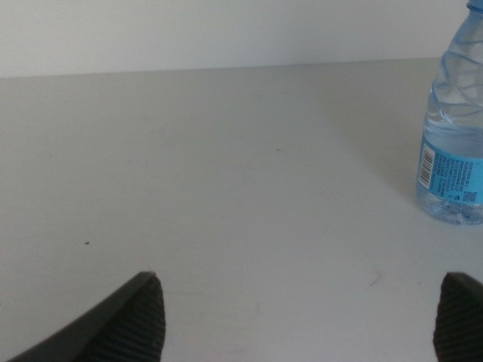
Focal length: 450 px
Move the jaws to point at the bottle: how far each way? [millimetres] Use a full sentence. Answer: Lining the jaws up with the bottle requires a translation of 116 millimeters to the right and 20 millimeters up.
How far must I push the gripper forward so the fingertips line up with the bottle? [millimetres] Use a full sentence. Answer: Moving straight along its axis, the tool tip reaches the level of the bottle after 182 millimeters.
